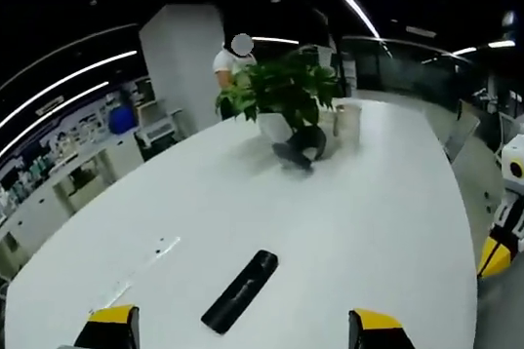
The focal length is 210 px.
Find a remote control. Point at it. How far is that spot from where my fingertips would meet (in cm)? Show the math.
Where the fingertips would meet: at (242, 285), depth ≈ 12.4 cm
Remote control: at (240, 292), depth ≈ 27.4 cm
Forward = object depth − fingertip depth = 27.4 − 12.4 = 15.0 cm
Right of the fingertips ≈ -0.6 cm
Down from the fingertips ≈ 7.2 cm
Total distance = √(forward² + right² + down²) = √(15.0² + (-0.6)² + 7.2²) = 16.6 cm
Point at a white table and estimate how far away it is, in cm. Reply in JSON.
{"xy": [382, 220], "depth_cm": 32.2}
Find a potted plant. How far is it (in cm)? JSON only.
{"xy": [283, 89], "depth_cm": 48.7}
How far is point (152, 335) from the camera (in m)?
0.243
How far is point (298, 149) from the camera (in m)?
0.491
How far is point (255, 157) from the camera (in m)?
0.612
